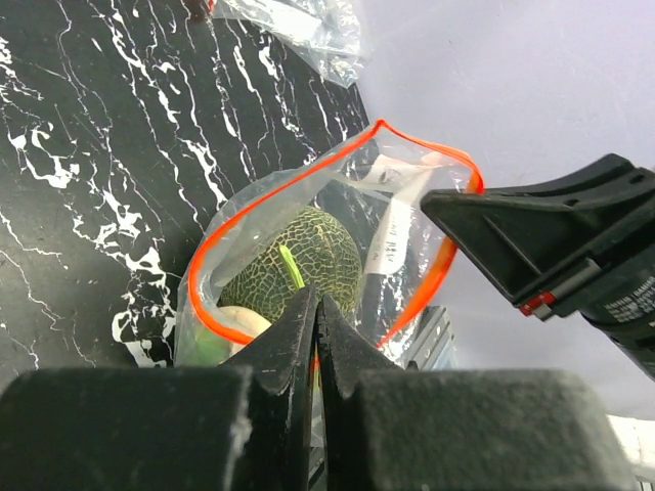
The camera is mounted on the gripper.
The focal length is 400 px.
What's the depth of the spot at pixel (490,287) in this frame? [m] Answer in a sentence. The spot at pixel (490,287) lies at roughly 0.715 meters from the camera.
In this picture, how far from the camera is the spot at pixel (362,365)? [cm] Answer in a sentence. From the viewpoint of this photo, the spot at pixel (362,365) is 7.9 centimeters away.
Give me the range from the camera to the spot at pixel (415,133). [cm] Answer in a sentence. The camera is separated from the spot at pixel (415,133) by 70.8 centimeters.
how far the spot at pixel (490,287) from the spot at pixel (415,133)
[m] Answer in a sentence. The 3D distance between the spot at pixel (490,287) and the spot at pixel (415,133) comes to 0.307 meters.
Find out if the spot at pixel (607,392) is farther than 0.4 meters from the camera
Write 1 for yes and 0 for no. 1
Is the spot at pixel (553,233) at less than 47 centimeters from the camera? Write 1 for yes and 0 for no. 1
